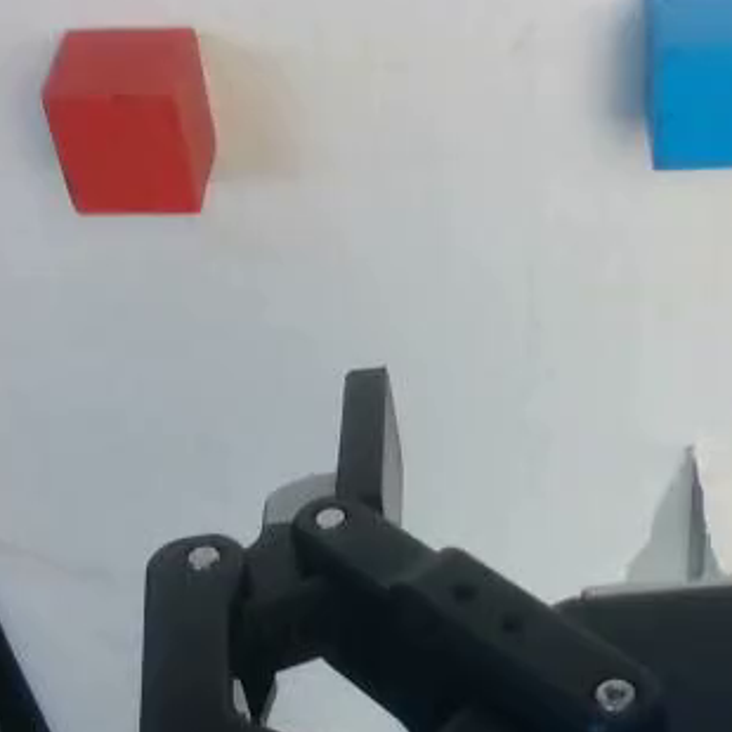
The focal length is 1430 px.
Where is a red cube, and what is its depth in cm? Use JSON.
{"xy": [126, 93], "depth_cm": 51.2}
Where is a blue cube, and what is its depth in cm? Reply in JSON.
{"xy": [719, 38], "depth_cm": 49.2}
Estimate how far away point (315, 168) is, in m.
0.59
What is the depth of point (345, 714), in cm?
85.0
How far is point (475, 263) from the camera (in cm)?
61.8
